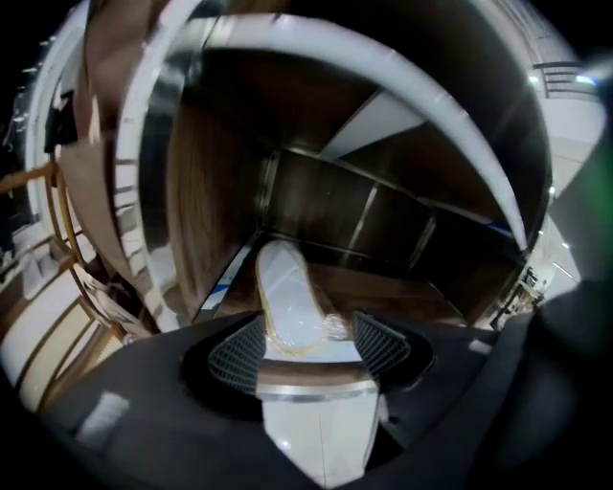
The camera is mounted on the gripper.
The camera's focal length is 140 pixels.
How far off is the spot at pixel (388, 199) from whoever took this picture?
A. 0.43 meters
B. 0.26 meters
A
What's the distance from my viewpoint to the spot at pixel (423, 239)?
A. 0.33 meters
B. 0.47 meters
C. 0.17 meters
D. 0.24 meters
B
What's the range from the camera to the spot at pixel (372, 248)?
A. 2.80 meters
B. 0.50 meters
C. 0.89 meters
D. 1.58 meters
B
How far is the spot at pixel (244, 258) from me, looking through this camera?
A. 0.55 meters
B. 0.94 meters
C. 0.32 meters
C
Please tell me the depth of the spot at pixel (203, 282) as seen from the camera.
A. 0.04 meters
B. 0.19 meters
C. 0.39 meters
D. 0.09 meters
B
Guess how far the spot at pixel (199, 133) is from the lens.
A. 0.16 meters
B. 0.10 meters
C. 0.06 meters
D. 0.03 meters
B
